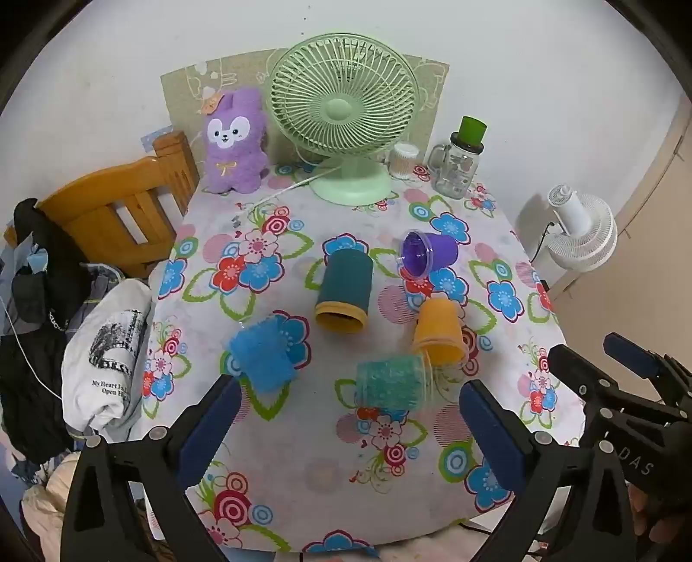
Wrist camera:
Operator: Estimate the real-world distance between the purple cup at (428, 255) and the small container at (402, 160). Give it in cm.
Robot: about 28.7 centimetres
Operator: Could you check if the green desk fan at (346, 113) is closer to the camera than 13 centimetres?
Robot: no
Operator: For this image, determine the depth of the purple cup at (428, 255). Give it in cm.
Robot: about 35.9 centimetres
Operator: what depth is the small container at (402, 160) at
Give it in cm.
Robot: about 51.3 centimetres
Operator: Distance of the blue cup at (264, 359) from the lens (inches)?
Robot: about 11.1 inches
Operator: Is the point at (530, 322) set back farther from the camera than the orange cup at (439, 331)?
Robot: yes
